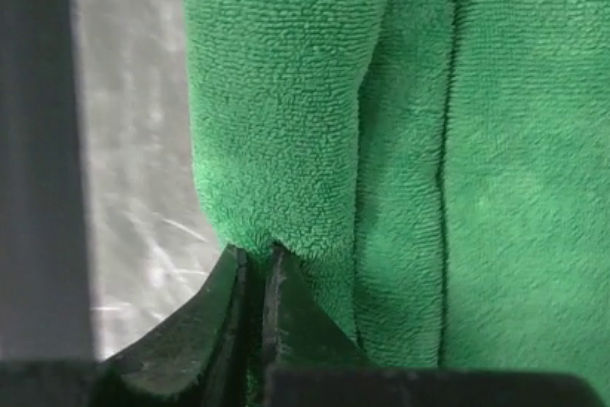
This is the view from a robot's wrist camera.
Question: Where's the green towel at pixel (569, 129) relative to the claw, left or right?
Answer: That's right.

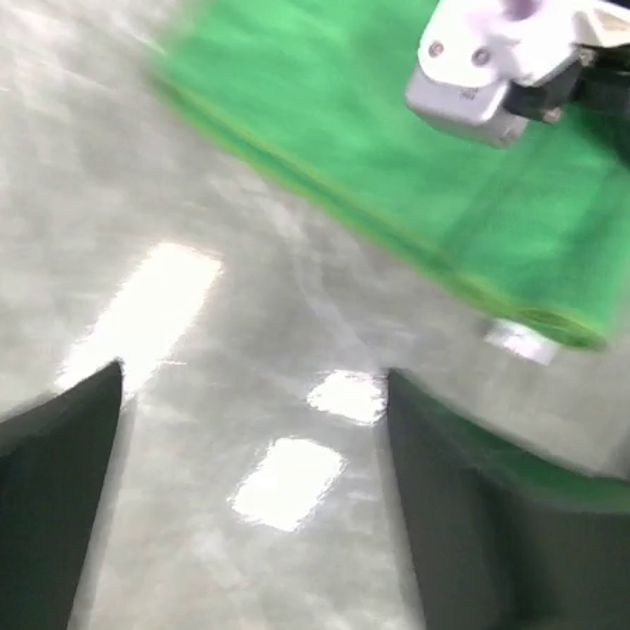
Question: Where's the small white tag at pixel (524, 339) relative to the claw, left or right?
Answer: That's right.

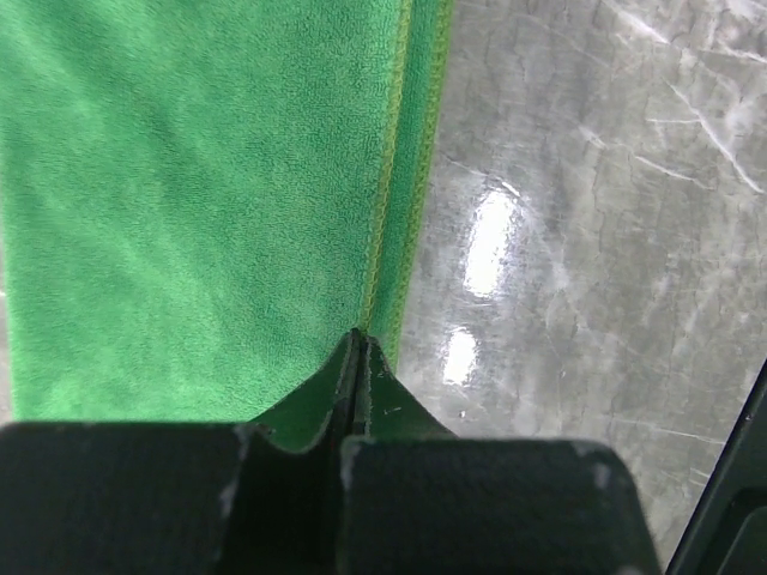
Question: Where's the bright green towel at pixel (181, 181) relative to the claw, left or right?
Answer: That's left.

